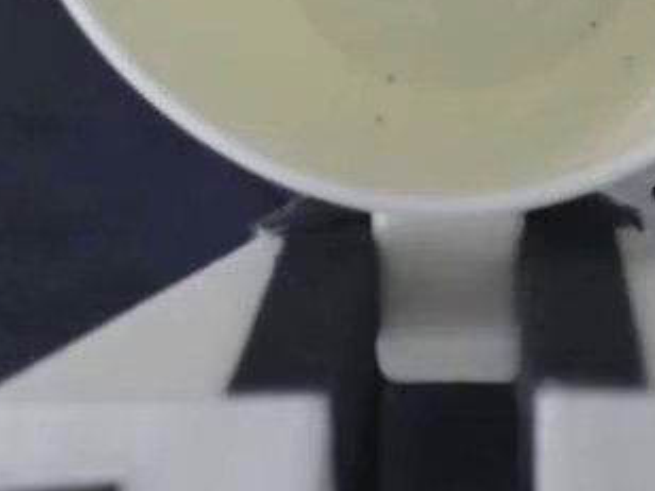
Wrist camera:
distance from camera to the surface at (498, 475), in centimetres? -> 24.1
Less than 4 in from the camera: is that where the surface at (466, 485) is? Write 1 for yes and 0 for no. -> 0
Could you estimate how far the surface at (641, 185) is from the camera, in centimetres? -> 20.8
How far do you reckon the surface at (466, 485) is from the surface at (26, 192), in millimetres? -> 96
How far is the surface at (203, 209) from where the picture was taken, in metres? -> 0.249
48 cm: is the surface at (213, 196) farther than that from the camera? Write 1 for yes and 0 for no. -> 0
